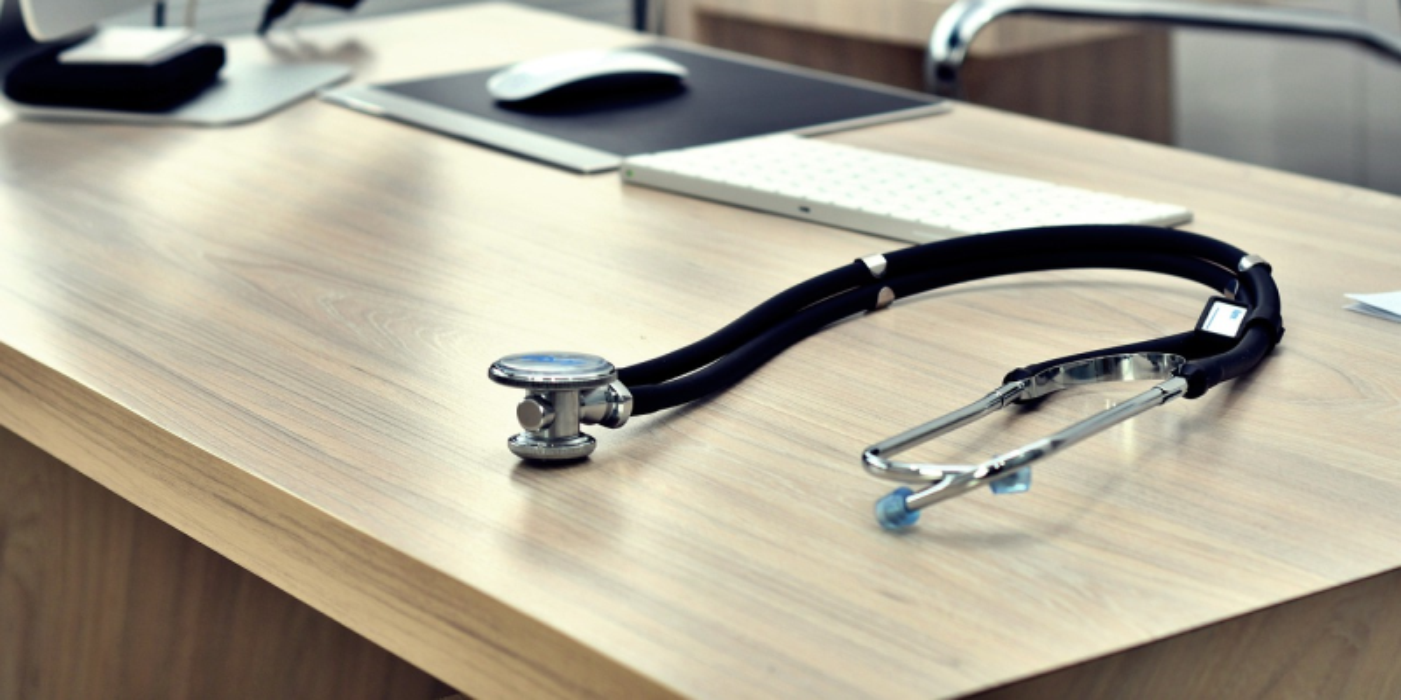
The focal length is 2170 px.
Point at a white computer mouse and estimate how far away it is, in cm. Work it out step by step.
Location: (582, 72)
Edge pixels: (487, 83), (685, 67)
Span in the image = sqrt((685 - 487)**2 + (83 - 67)**2) = 199 px
Physical span ~ 11.6 cm
Distance from the camera = focal length * physical span / span in the image = 2170 * 11.6 / 199 = 126.5 cm
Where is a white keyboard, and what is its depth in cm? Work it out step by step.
Location: (880, 188)
Edge pixels: (622, 167), (1189, 219)
Span in the image = sqrt((1189 - 622)**2 + (219 - 167)**2) = 569 px
Physical span ~ 27.3 cm
Distance from the camera = focal length * physical span / span in the image = 2170 * 27.3 / 569 = 104.1 cm
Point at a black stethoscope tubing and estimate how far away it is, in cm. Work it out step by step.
Location: (960, 268)
Edge pixels: (619, 373), (1265, 273)
Span in the image = sqrt((1265 - 619)**2 + (373 - 273)**2) = 654 px
Physical span ~ 26.6 cm
Distance from the camera = focal length * physical span / span in the image = 2170 * 26.6 / 654 = 88.3 cm
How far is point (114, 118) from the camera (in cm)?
125.6
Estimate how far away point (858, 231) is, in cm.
100.7
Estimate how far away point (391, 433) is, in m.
0.785
